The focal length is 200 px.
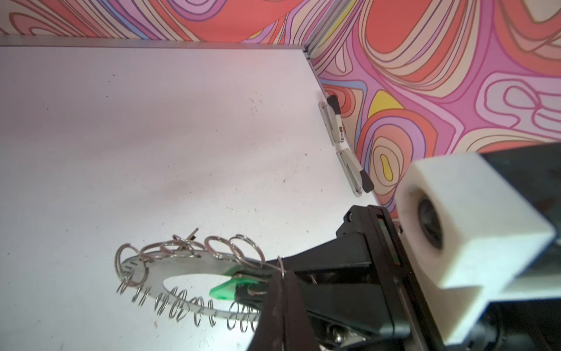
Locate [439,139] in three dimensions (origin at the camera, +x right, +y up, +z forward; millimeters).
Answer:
(447, 89, 554)

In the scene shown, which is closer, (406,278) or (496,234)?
(496,234)

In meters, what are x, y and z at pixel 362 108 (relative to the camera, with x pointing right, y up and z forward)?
(0.287, 0.215, 0.699)

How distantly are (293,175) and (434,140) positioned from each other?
42.0cm

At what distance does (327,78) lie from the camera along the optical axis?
773mm

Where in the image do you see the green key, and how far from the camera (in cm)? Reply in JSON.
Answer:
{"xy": [226, 290], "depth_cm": 12.5}

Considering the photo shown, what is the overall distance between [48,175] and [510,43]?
2.917ft

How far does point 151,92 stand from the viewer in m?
0.417

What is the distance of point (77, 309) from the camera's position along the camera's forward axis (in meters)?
0.278

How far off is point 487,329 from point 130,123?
20.67 inches

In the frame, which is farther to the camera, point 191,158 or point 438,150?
point 438,150

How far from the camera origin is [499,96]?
1.463 ft

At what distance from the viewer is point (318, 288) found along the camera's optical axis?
0.107 m

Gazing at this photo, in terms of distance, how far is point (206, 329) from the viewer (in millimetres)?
344

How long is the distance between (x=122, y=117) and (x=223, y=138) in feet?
0.634

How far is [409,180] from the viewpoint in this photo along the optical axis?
0.239 ft

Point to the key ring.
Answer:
(144,271)

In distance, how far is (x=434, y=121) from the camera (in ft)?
1.811
